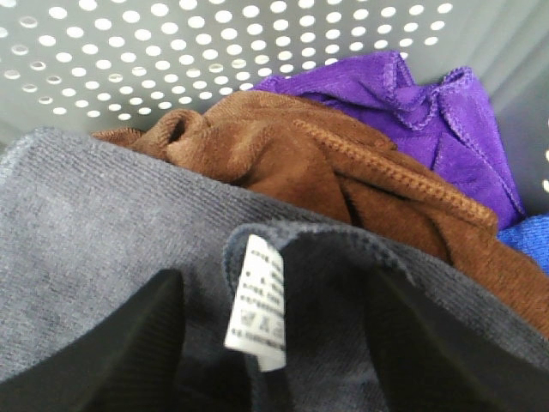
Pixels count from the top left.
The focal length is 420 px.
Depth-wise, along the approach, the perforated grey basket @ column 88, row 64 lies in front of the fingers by 2.5 inches.
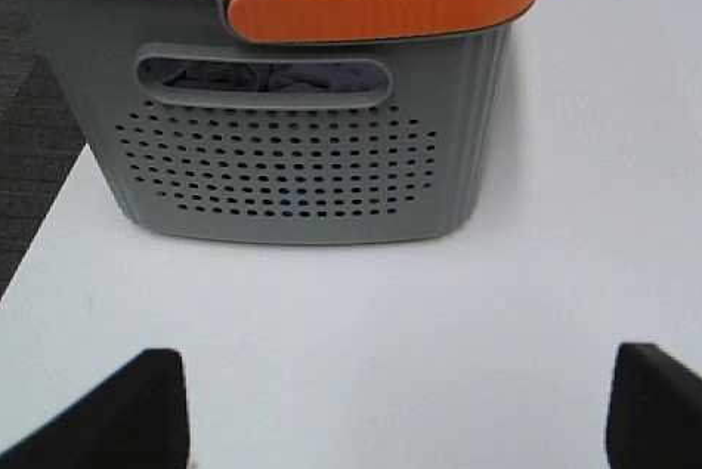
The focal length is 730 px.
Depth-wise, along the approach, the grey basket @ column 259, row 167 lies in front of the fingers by 10.9 inches.
